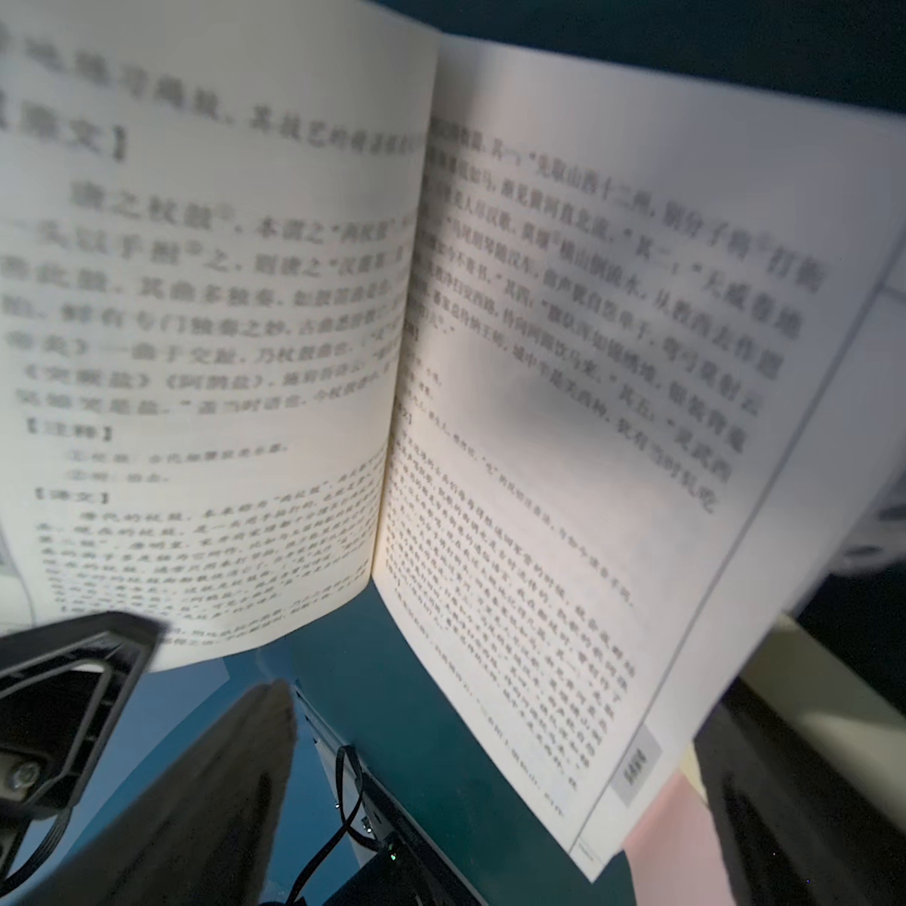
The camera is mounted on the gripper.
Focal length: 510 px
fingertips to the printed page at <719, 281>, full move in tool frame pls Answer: right by 3.7cm, up by 7.3cm and forward by 1.8cm
